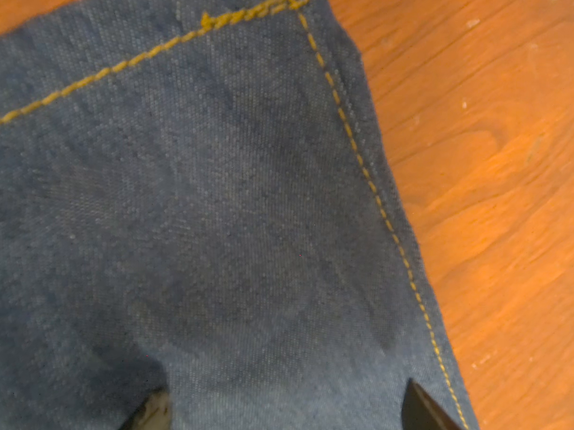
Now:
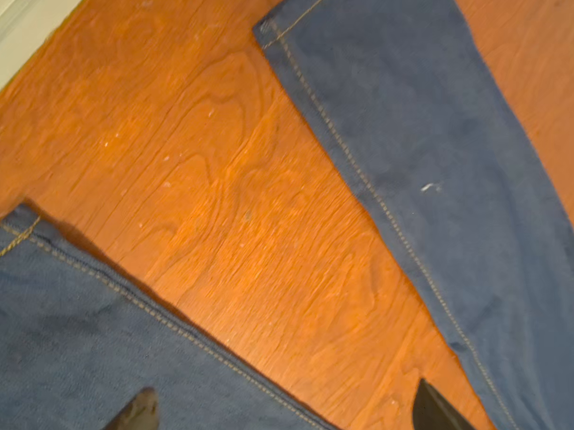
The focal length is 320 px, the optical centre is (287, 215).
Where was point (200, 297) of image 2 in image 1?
[476, 280]
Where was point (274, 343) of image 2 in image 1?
[520, 391]
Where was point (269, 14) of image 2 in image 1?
out of view
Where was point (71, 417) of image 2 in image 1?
[216, 416]
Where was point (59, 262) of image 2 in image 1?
[320, 107]
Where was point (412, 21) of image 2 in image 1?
out of view
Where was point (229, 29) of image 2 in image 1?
out of view
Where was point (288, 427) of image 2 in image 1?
out of view
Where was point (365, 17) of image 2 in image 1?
out of view
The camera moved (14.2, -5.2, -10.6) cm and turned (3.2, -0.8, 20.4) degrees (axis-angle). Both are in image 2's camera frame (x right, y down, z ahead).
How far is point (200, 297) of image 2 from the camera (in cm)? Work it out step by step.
Match in image 1: (476, 280)
Lens distortion: small
With the camera's turn undone = (476, 280) rotated by (-3.2, 0.8, -20.4) degrees = (498, 227)
Disparity in x = 498 − 200 = 298 px
Pixels from centre = 498 − 287 = 211 px
Depth = (focal length × move right − pixels from centre × move ahead) / disparity = (320 × 14.2 − 211 × (-10.6)) / 298 = (4544 − (-2236.6)) / 298 = 6780.6 / 298 = 22.8 cm
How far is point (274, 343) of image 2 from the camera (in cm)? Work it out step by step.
Match in image 1: (520, 391)
Lens distortion: small, but non-square pixels can throw off triangulation
Depth by eye ≈ 24.9 cm
